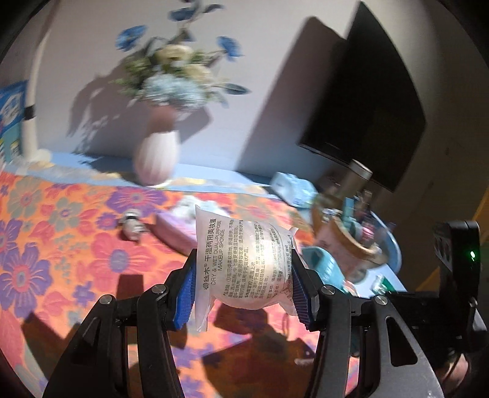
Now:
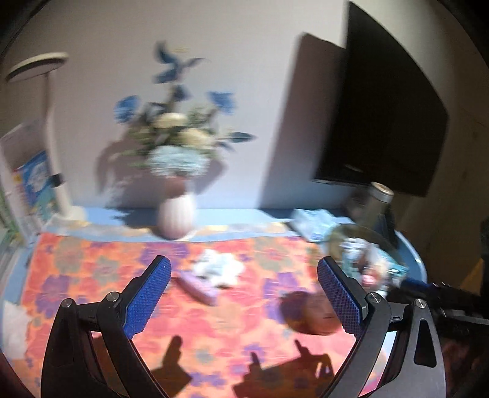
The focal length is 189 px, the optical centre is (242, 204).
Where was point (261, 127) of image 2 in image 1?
[258, 83]
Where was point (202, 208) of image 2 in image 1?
[180, 160]
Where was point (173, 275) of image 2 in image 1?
[146, 221]
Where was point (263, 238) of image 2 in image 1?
[245, 195]
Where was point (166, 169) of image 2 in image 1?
[163, 93]
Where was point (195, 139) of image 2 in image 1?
[197, 72]
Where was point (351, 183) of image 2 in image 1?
[333, 158]
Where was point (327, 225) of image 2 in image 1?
[308, 192]
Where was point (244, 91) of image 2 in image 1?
[247, 49]
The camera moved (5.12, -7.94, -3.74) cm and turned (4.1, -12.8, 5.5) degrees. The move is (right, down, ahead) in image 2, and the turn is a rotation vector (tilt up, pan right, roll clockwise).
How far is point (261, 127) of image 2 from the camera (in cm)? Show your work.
Same point in image 1: (258, 83)
Lens distortion: too large to triangulate
Depth by eye: about 45.7 cm
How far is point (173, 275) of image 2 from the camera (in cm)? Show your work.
Same point in image 1: (146, 221)
Lens distortion: too large to triangulate
Depth by eye: about 33.5 cm
